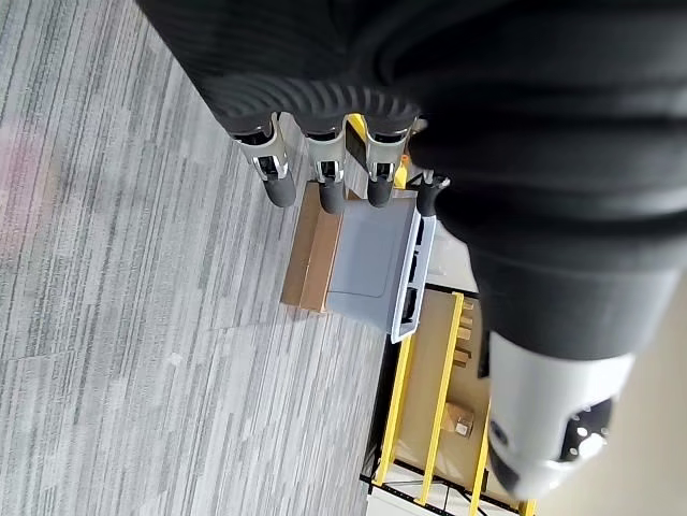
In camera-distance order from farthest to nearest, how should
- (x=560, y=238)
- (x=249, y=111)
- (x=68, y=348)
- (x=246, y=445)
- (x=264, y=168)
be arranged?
1. (x=246, y=445)
2. (x=68, y=348)
3. (x=264, y=168)
4. (x=249, y=111)
5. (x=560, y=238)

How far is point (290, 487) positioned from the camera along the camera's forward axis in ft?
4.312

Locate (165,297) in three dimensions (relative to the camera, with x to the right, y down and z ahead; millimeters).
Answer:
(-362, 39, 659)

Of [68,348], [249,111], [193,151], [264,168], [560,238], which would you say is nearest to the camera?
[560,238]

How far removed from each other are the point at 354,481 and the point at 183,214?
2.003m

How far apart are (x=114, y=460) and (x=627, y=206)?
0.837 meters

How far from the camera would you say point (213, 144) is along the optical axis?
682 millimetres

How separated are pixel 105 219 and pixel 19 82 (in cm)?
19.9

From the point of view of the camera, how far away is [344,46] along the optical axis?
61mm

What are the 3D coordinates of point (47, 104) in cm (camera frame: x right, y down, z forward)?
(-40.4, -23.0, 44.4)

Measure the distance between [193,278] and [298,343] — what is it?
0.514 meters

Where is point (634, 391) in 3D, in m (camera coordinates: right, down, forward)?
(1.655, 0.667, 1.960)

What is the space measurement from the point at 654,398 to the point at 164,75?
266.3cm

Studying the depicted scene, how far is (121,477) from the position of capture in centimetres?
65.3

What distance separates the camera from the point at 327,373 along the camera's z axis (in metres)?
1.411

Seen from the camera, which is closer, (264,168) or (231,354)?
(264,168)

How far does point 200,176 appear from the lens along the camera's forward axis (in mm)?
672

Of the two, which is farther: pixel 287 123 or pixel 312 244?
pixel 312 244

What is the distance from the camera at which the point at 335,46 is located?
62 millimetres

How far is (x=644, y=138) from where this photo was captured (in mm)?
44

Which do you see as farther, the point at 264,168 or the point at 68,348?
the point at 68,348

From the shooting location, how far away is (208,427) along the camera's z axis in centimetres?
84.1

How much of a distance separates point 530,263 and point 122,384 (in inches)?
29.27
